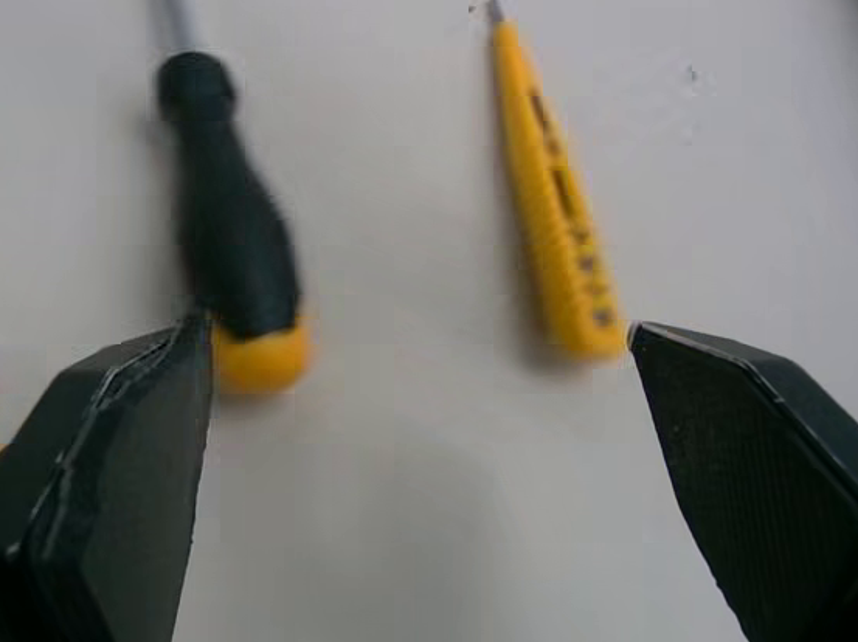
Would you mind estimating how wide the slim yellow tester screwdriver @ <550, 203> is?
About 2 centimetres.
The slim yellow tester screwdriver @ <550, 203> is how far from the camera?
About 16 centimetres.
